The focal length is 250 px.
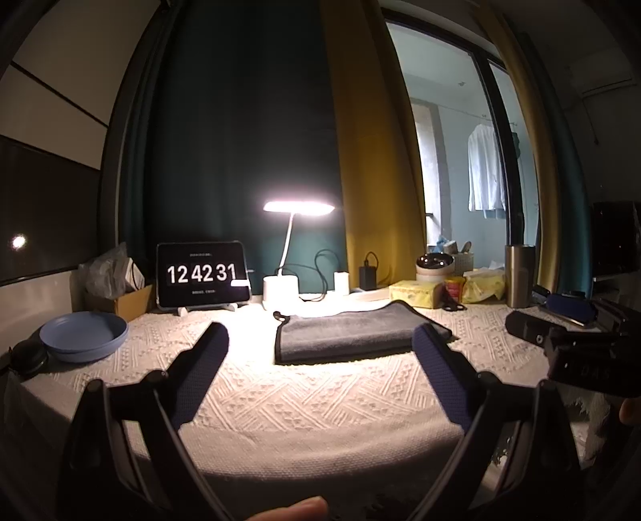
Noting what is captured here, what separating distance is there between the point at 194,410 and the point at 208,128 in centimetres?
76.4

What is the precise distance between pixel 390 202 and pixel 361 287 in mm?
266

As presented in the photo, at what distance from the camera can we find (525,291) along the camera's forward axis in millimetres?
431

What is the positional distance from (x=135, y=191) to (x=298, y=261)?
21.49 inches

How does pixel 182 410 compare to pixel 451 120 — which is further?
pixel 451 120

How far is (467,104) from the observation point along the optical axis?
6.734 feet

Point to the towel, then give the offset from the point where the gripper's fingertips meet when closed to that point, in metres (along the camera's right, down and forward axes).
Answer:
(360, 334), offset (0.071, 0.091, 0.265)

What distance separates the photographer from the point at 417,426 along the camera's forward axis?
0.187 metres

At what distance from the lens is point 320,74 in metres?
0.637

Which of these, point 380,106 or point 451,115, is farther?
point 451,115

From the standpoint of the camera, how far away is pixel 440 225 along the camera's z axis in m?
2.349

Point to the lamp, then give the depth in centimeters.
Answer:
[298, 207], 54.6 centimeters

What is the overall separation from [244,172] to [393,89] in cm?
55.8

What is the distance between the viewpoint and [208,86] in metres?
0.586

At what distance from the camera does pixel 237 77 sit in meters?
0.603

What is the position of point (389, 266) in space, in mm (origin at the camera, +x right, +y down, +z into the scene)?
(220, 20, 744)

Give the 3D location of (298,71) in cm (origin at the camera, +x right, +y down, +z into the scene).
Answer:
(-6.7, -60.8, 62.3)

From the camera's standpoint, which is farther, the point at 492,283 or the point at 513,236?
the point at 513,236

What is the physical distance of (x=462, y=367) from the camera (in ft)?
0.245
